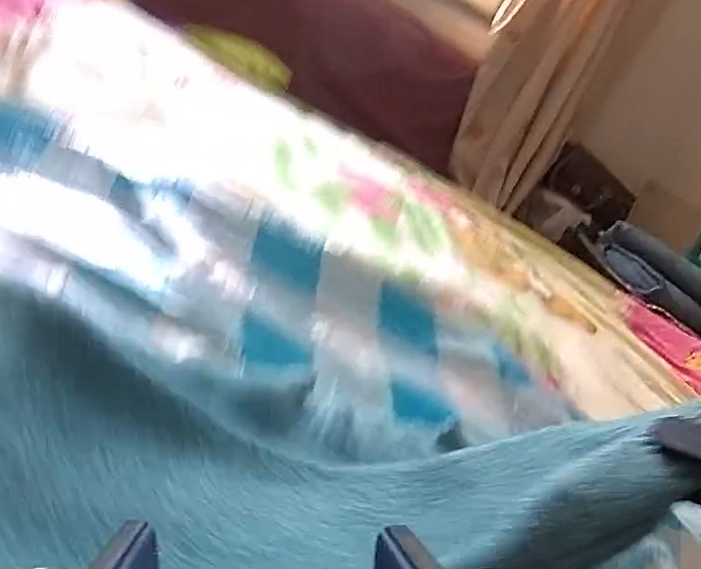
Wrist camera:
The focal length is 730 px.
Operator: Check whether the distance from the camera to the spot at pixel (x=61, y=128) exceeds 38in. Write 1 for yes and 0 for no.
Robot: 0
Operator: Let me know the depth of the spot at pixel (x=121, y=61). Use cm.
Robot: about 83cm
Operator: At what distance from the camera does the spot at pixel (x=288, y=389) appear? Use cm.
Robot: about 39cm
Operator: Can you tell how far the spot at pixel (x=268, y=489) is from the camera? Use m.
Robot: about 0.27m
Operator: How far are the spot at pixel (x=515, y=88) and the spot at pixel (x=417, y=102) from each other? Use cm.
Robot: about 30cm
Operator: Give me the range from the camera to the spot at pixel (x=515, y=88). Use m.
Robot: about 2.12m
